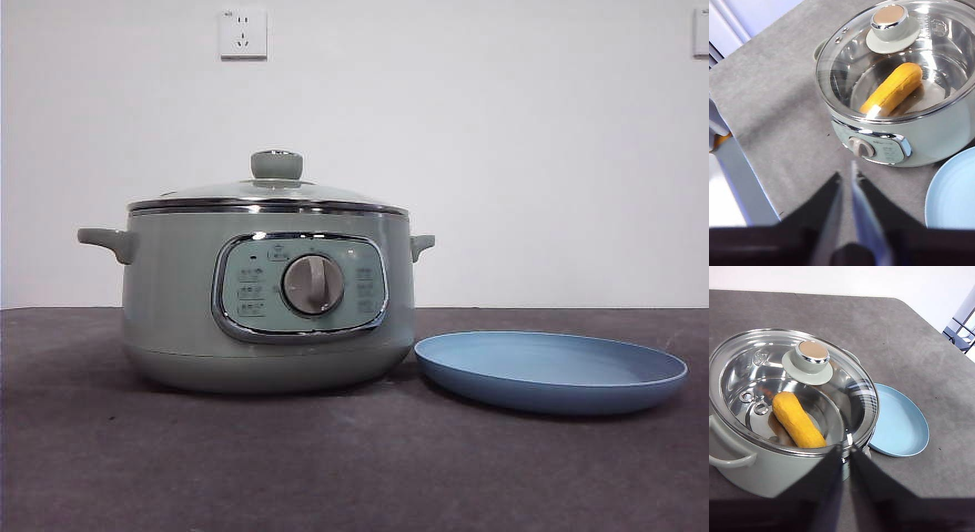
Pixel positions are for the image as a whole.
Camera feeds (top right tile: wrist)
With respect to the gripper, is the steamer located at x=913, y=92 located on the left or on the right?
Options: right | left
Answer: right
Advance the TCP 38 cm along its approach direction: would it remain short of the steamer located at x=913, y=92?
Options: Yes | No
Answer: No
